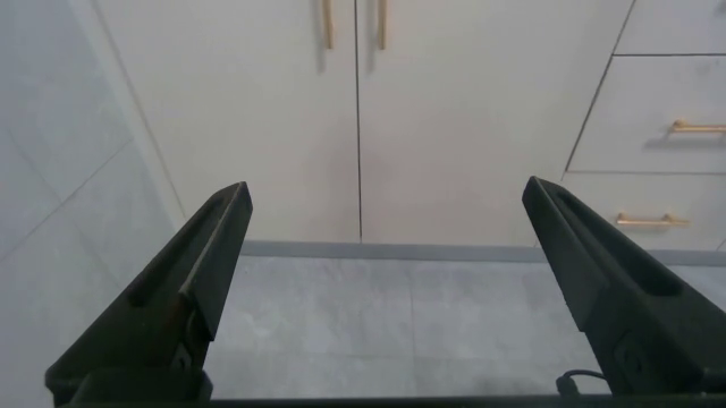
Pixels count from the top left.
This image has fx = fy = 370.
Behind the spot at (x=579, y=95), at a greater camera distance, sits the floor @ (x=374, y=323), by 24.7cm.
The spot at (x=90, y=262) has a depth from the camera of 64.3cm.
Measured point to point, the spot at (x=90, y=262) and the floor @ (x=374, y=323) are 59.3cm apart.
